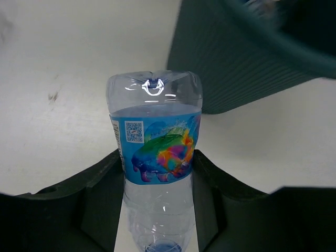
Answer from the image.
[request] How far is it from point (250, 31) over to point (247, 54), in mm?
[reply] 35 millimetres
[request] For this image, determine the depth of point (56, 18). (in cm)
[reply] 37.0 centimetres
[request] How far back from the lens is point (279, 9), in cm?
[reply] 28.8 centimetres
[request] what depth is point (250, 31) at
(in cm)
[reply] 13.9 centimetres
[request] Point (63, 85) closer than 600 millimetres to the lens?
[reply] yes
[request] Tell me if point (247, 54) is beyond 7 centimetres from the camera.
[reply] yes
